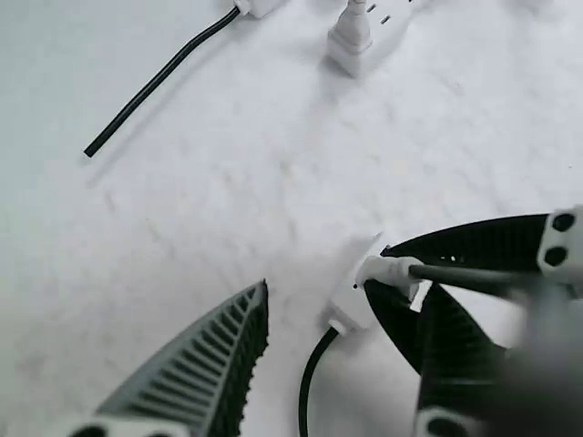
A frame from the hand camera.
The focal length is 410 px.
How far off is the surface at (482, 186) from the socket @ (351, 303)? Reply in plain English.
The actual distance between the socket @ (351, 303) and the surface at (482, 186) is close to 9.2 cm.

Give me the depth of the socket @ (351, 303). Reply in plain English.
Measured from the camera, the socket @ (351, 303) is 21.2 cm away.

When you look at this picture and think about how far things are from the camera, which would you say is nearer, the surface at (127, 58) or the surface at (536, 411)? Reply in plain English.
Between the surface at (127, 58) and the surface at (536, 411), the one closer to the camera is the surface at (536, 411).

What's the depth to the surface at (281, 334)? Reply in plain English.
Looking through the camera, the surface at (281, 334) is about 21.1 cm away.

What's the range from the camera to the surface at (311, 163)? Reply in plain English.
In this image, the depth of the surface at (311, 163) is roughly 22.5 cm.

